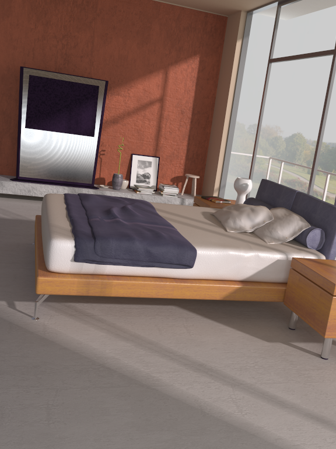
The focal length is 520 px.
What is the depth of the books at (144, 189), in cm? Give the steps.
Endpoints: (136, 188), (154, 190)
Real size ≈ 29.3 cm
Size in pixels = √((154 - 136)² + (190 - 188)²) = 18 px
Depth = focal length × real size / size in pixels = 520 × 29.3 / 18 = 846.4 cm
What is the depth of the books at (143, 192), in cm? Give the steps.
Endpoints: (133, 190), (154, 192)
Real size ≈ 33.0 cm
Size in pixels = √((154 - 133)² + (192 - 190)²) = 21 px
Depth = focal length × real size / size in pixels = 520 × 33.0 / 21 = 817.1 cm
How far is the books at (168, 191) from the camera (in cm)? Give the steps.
Endpoints: (159, 190), (179, 190)
Real size ≈ 30.8 cm
Size in pixels = 179 - 159 = 20 px
Depth = focal length × real size / size in pixels = 520 × 30.8 / 20 = 800.8 cm
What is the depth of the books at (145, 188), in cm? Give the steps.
Endpoints: (134, 186), (154, 188)
Real size ≈ 31.7 cm
Size in pixels = √((154 - 134)² + (188 - 186)²) = 20 px
Depth = focal length × real size / size in pixels = 520 × 31.7 / 20 = 824.2 cm
